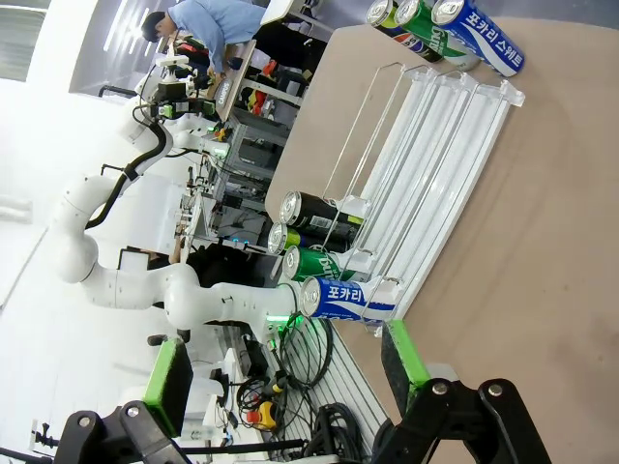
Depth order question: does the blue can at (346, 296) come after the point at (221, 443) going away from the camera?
nope

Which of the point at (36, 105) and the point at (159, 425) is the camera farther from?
the point at (36, 105)

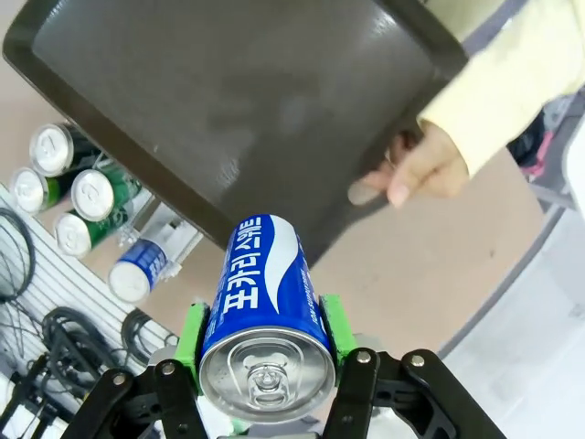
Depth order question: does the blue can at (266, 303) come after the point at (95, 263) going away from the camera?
nope

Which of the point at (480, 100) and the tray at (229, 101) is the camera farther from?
the tray at (229, 101)

